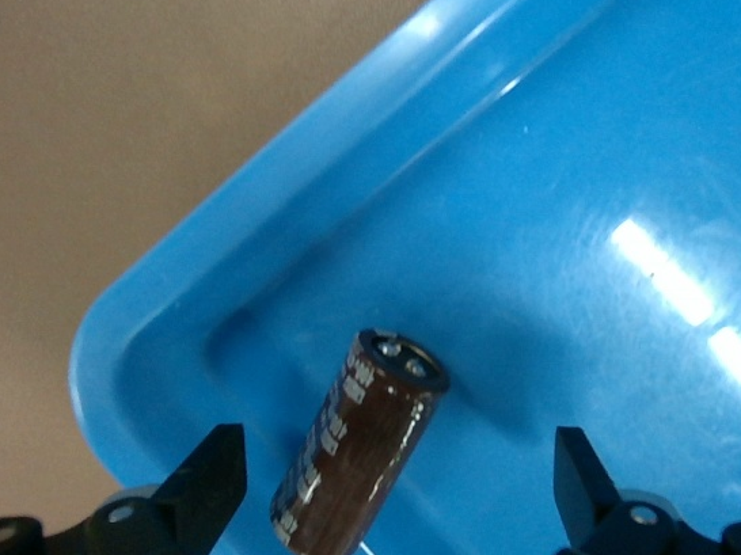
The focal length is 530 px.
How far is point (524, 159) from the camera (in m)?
0.149
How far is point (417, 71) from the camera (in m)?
0.120
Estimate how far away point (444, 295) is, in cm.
15.8
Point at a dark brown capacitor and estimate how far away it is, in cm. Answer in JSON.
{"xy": [357, 447], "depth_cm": 13.7}
